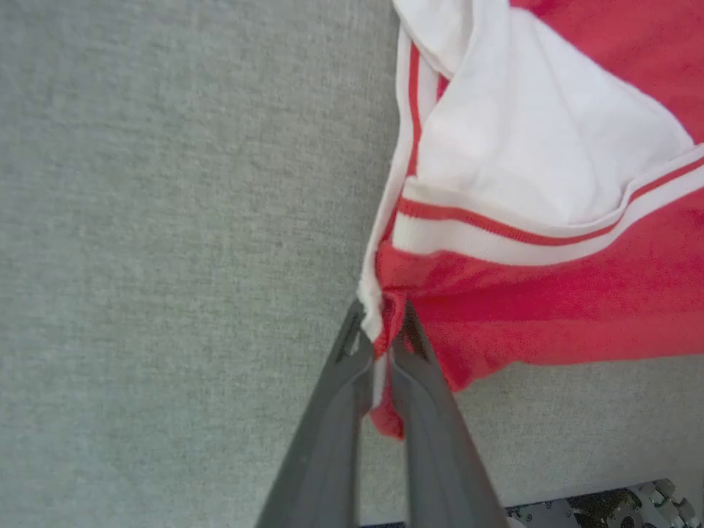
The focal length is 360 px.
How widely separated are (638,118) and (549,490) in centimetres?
16.0

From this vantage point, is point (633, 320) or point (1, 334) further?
point (633, 320)

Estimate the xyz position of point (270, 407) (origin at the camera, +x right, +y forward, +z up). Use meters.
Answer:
(-0.025, 0.117, -0.045)

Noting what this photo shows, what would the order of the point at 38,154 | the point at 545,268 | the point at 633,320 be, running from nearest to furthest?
the point at 38,154
the point at 545,268
the point at 633,320

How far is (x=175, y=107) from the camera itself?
0.341 feet

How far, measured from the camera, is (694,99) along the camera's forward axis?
0.467 feet

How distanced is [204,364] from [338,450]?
6.5 cm

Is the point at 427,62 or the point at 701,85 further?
the point at 701,85

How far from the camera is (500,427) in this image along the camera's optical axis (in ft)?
0.457

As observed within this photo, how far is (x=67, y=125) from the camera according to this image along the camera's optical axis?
0.328 feet

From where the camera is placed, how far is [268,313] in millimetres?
113

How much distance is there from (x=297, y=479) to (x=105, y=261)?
8.2cm

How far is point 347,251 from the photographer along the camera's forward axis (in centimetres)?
11.7

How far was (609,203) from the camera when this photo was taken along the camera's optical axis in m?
0.120

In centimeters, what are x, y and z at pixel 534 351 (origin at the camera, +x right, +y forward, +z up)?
(6.8, 12.9, -3.3)

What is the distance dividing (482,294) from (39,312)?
128 millimetres

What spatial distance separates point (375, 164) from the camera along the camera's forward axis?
11.6 centimetres
